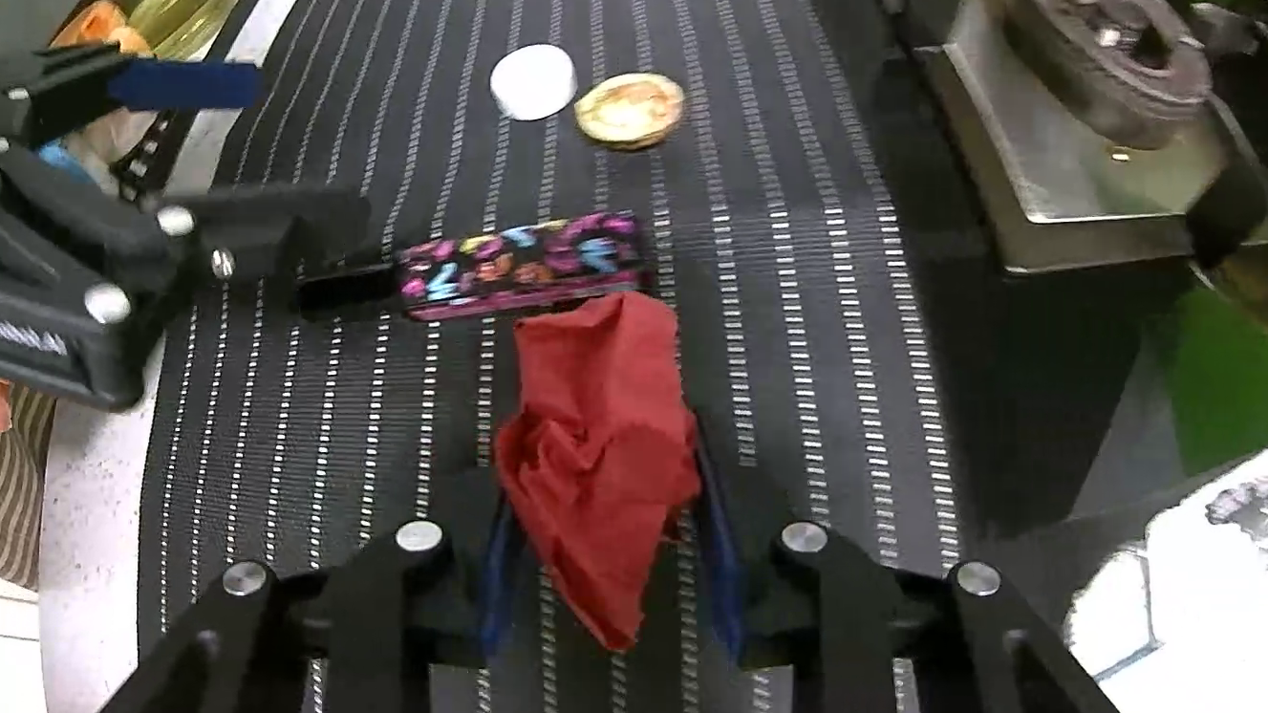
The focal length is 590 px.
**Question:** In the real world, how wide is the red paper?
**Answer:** 1.2 inches

